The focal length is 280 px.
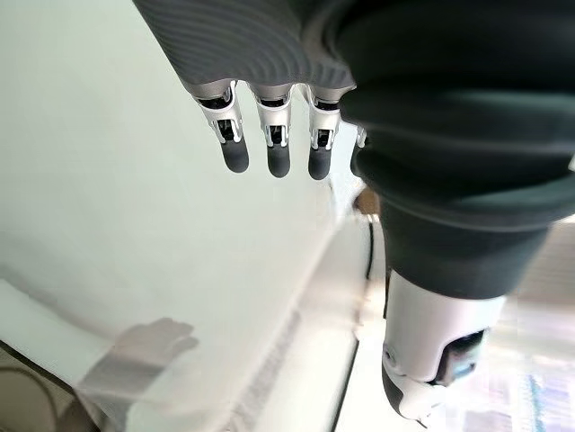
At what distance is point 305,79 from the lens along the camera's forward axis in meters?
0.08

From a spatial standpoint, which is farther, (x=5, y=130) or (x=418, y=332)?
(x=5, y=130)

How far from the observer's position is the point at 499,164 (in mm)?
51

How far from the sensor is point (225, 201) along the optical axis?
0.39 m

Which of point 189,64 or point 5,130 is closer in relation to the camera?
point 189,64

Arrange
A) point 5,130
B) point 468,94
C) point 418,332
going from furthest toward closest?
point 5,130, point 418,332, point 468,94

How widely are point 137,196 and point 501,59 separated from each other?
33.6 centimetres

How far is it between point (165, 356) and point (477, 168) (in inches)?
16.98

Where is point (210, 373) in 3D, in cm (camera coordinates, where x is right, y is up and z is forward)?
(-12.9, -21.7, 43.0)

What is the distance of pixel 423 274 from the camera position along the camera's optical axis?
0.212 ft

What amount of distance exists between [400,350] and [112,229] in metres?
0.32

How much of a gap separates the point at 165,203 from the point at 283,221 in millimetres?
227

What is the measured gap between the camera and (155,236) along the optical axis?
333 mm

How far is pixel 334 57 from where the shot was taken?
0.218ft

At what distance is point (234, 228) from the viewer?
41.3cm

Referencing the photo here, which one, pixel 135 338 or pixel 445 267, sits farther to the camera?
pixel 135 338

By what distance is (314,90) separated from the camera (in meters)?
0.12

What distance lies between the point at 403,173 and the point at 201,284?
1.228ft

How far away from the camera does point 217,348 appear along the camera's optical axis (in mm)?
430

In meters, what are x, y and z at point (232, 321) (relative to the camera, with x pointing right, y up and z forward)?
(-0.099, -0.142, 0.443)

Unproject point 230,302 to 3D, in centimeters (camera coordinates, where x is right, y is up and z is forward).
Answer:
(-10.0, -11.0, 43.4)

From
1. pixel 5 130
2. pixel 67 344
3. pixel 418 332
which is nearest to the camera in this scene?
pixel 418 332

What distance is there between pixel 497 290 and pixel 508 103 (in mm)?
39
